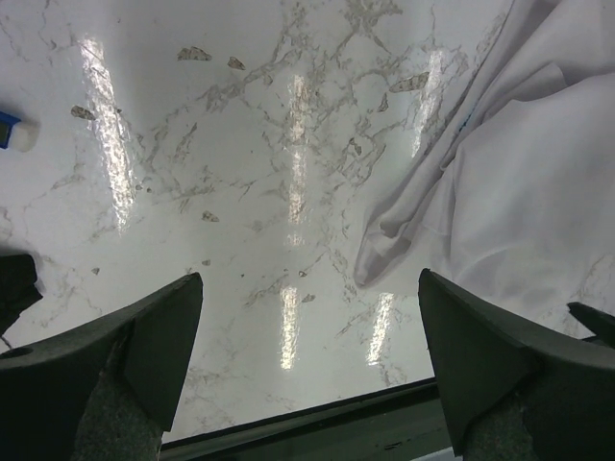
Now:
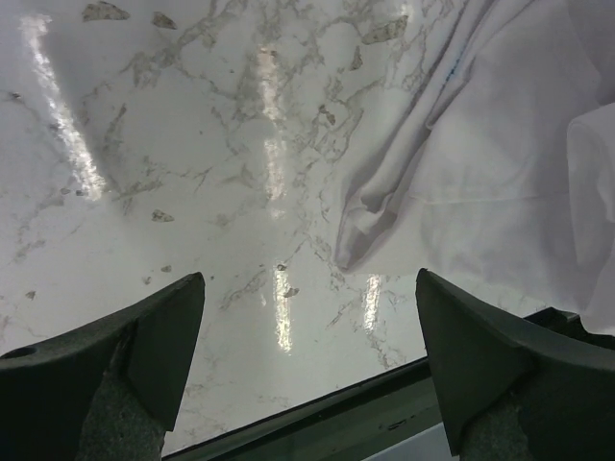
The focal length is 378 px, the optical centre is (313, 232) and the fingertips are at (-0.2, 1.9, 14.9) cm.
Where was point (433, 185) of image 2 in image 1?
[444, 218]
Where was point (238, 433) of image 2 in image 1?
[243, 431]
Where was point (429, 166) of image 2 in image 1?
[441, 202]
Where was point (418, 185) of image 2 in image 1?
[430, 217]
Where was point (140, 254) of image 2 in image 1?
[187, 247]
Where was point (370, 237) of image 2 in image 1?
[386, 259]
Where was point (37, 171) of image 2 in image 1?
[121, 169]
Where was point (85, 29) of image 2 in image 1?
[177, 66]
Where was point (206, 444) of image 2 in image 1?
[213, 436]
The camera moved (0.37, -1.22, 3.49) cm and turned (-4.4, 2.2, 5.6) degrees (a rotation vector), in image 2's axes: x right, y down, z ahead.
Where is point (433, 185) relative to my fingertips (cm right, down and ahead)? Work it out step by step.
Match in image 1: (444, 218)
Lens distortion: small, but there's too little parallax to triangulate reliably
Estimated depth ≈ 25.6 cm
Right of the camera = (x - centre x) × depth / focal length = (433 - 313) × 25.6 / 378 = 8.1 cm
Down from the camera = (y - centre y) × depth / focal length = (185 - 232) × 25.6 / 378 = -3.2 cm
Offset = (right, down, depth) - fingertips = (8.1, -3.2, 25.6) - (-0.2, 1.9, 14.9) = (8.3, -5.1, 10.7) cm
Would the fingertips close on that exact spot? no
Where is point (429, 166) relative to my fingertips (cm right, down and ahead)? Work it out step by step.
Match in image 1: (441, 202)
Lens distortion: small
With the camera's turn undone = (441, 202) rotated by (4.4, -2.2, -5.6) degrees = (421, 161)
Disparity in x = 421 - 429 = -8 px, too small to triangulate
Estimated depth ≈ 24.3 cm
Right of the camera = (x - centre x) × depth / focal length = (429 - 313) × 24.3 / 378 = 7.5 cm
Down from the camera = (y - centre y) × depth / focal length = (166 - 232) × 24.3 / 378 = -4.2 cm
Offset = (right, down, depth) - fingertips = (7.5, -4.2, 24.3) - (-0.2, 1.9, 14.9) = (7.7, -6.1, 9.4) cm
Would the fingertips close on that exact spot? no
